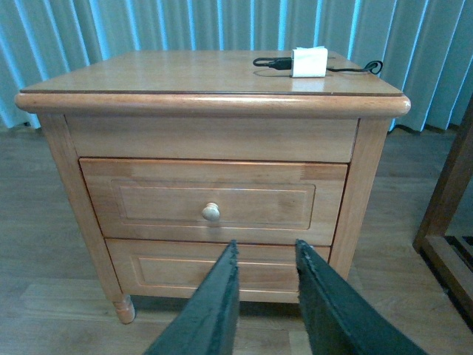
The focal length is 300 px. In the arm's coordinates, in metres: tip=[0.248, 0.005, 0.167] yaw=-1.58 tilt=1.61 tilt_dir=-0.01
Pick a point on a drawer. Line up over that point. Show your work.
Drawer: at (270, 203)
Spot straight below the gripper: below the picture
Offset right in the picture ≈ 0.033 m
Offset up in the picture ≈ 0.285 m
Picture right, in the arm's axes = (cos(yaw), sin(yaw)) = (cos(-1.58), sin(-1.58)) = (-0.009, -1.000)
Picture up, in the arm's axes = (-sin(yaw), cos(yaw)) = (1.000, -0.009)
Move = offset right · picture right + offset up · picture up = 0.033 · (-0.009, -1.000) + 0.285 · (1.000, -0.009) = (0.285, -0.036) m
New position = tip + move = (0.248, 0.005) + (0.285, -0.036) = (0.533, -0.031) m
Distance to move = √(0.285² + (-0.036)²) = 0.287 m
Already lined up (within 0.02 m)? 0.287 ≥ 0.02, so no
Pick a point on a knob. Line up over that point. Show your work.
Knob: at (211, 212)
Spot straight below the gripper: below the picture
Offset right in the picture ≈ -0.051 m
Offset up in the picture ≈ 0.270 m
Picture right, in the arm's axes = (cos(yaw), sin(yaw)) = (cos(-1.58), sin(-1.58)) = (-0.009, -1.000)
Picture up, in the arm's axes = (-sin(yaw), cos(yaw)) = (1.000, -0.009)
Move = offset right · picture right + offset up · picture up = -0.051 · (-0.009, -1.000) + 0.270 · (1.000, -0.009) = (0.270, 0.049) m
New position = tip + move = (0.248, 0.005) + (0.270, 0.049) = (0.518, 0.054) m
Distance to move = √(0.270² + 0.049²) = 0.274 m
Already lined up (within 0.02 m)? 0.274 ≥ 0.02, so no
